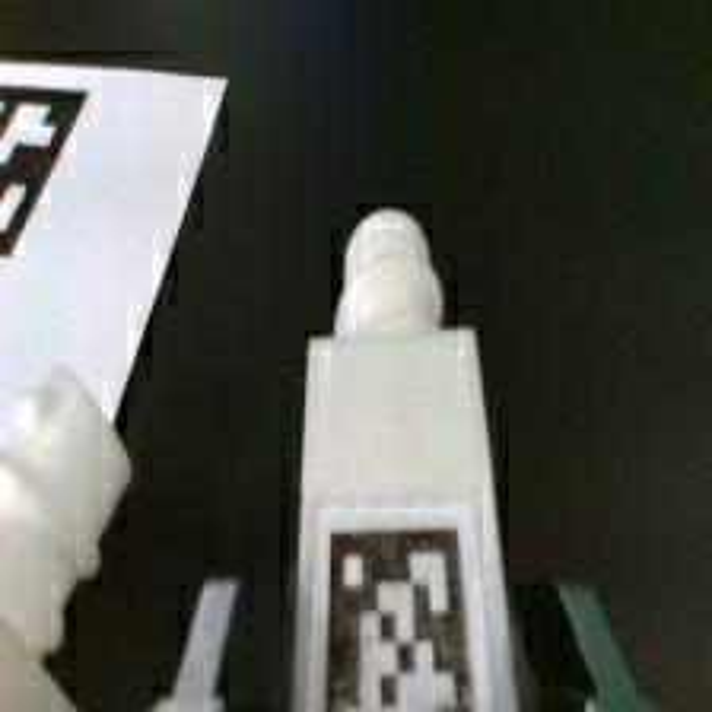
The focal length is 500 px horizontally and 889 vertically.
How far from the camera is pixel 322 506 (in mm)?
75

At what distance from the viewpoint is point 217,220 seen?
0.512 ft

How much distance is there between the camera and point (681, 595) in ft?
0.346

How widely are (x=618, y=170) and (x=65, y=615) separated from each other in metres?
0.164

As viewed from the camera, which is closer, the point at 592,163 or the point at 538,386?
the point at 538,386

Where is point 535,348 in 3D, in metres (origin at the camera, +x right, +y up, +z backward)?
(0.046, 0.000, -0.132)

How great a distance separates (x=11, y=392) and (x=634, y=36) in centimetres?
21.0

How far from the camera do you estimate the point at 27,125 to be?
0.180 metres

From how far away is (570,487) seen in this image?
116 mm

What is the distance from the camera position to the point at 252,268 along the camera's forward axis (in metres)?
0.148

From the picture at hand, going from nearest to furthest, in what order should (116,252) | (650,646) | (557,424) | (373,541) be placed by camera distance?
(373,541)
(650,646)
(557,424)
(116,252)

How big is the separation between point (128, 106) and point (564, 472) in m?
0.159

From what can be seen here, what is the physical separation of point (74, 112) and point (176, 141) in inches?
1.64

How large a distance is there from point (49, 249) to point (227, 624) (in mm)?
119

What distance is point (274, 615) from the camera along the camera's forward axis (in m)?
0.107

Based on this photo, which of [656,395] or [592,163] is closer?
[656,395]

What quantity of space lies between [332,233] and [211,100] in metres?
0.061

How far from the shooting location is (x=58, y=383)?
0.339 feet

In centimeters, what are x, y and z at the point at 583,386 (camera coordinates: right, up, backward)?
(5.6, -0.5, -12.6)

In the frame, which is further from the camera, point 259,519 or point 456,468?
point 259,519

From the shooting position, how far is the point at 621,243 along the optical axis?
14.4 centimetres

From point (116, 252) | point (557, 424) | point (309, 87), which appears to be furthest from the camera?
point (309, 87)

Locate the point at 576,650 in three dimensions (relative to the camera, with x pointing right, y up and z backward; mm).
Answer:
(31, -24, -72)
